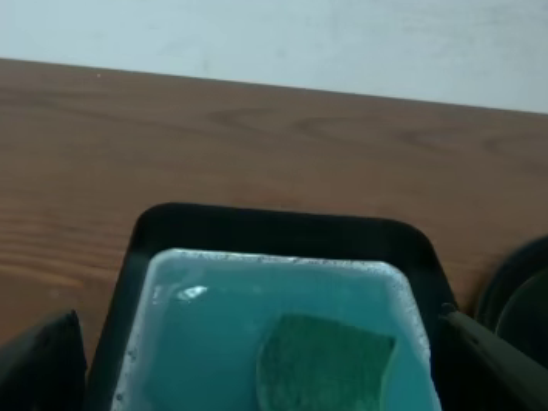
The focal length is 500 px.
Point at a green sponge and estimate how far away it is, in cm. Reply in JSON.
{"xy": [323, 362], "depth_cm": 24.9}
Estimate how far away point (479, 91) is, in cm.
61.5
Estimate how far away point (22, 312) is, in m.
0.291
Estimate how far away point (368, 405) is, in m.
0.236
